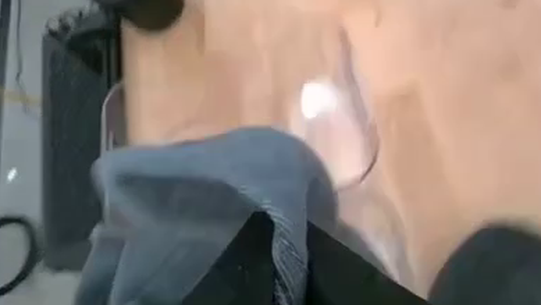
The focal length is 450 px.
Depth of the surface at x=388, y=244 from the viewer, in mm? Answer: 440 millimeters
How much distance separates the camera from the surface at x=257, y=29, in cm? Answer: 56.4 centimeters
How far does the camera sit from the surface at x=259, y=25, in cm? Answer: 56.6 centimeters
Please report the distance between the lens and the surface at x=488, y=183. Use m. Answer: 0.434 meters
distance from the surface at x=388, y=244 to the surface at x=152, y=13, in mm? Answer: 392 millimeters
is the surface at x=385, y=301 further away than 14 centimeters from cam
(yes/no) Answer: no
